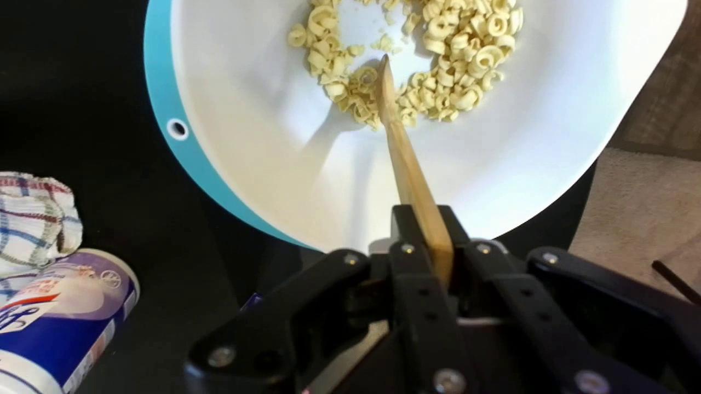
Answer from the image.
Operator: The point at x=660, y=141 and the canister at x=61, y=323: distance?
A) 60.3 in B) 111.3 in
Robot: A
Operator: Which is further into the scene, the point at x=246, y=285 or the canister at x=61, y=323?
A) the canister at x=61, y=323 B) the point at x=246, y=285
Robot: B
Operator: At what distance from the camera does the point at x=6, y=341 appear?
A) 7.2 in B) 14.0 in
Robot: B
